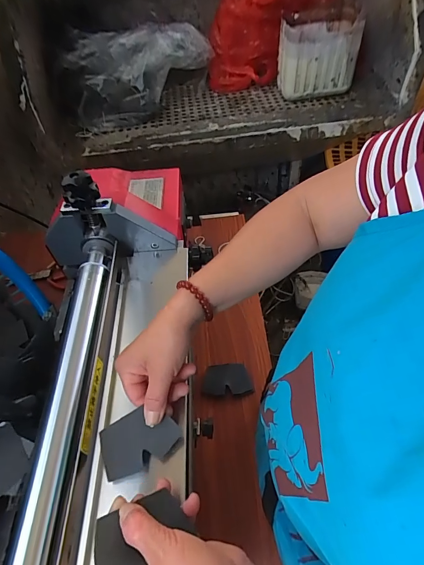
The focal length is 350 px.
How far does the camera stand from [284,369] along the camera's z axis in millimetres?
323

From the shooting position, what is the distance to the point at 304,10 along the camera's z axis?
0.90 m

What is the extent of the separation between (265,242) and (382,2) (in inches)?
34.22

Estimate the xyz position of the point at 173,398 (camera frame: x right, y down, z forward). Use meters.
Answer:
(-0.042, 0.125, 0.374)

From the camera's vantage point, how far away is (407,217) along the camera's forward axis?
0.22 metres

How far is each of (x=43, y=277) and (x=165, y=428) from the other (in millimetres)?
550

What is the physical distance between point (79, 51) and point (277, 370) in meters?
1.05

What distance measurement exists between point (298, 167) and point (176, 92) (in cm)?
53.0

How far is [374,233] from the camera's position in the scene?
0.808ft

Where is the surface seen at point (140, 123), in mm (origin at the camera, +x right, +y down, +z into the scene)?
(-205, -460, 1001)

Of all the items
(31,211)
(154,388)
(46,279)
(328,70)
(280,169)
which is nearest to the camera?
(154,388)

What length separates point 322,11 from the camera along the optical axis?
36.95 inches

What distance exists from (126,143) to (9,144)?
0.35 meters

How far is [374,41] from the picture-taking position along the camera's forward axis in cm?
89.7

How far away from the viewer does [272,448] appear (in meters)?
0.33

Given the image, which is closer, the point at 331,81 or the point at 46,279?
the point at 46,279

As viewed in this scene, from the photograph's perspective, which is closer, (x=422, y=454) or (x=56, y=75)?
(x=422, y=454)

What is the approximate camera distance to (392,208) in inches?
9.86

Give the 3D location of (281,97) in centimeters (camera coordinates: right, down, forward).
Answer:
(19.7, -52.5, 98.3)

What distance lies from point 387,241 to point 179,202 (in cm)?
49.2

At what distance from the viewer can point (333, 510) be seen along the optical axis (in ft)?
0.69

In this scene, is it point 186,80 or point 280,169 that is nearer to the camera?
point 186,80

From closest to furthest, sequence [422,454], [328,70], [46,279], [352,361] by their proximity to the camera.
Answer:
[422,454] < [352,361] < [46,279] < [328,70]
